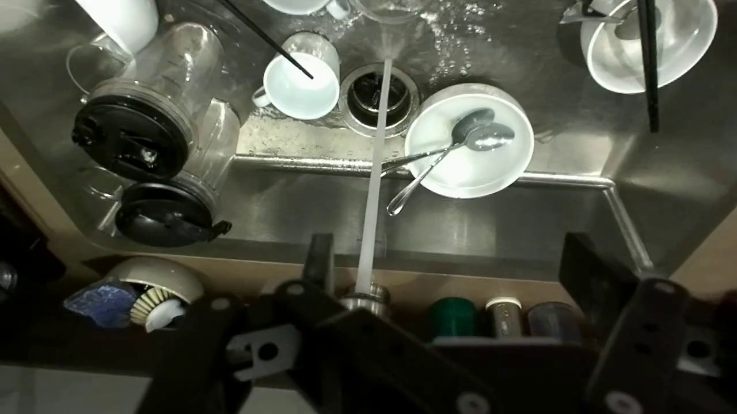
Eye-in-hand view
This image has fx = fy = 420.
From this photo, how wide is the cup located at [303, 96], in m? Close to 0.087m.
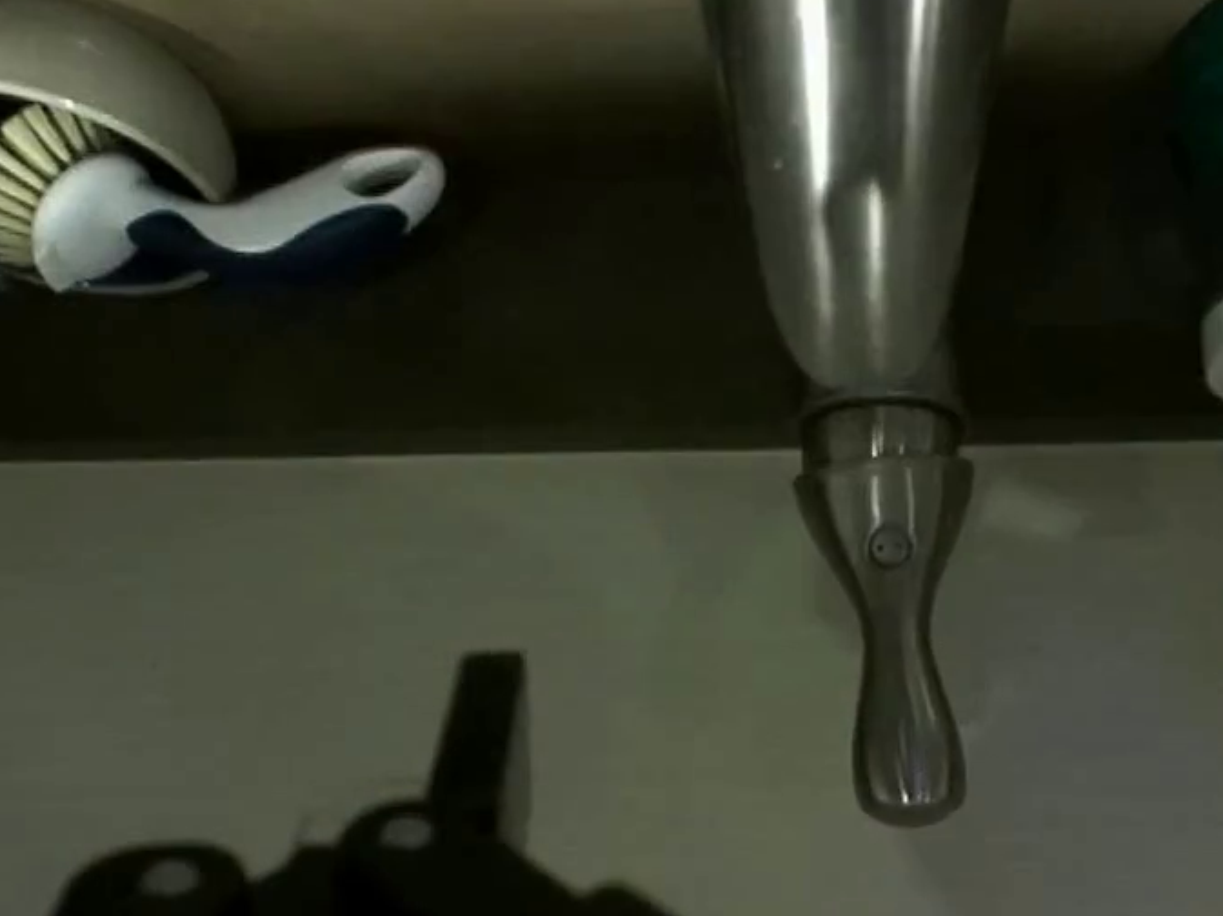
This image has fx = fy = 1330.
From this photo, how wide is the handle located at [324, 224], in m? Close to 0.034m.
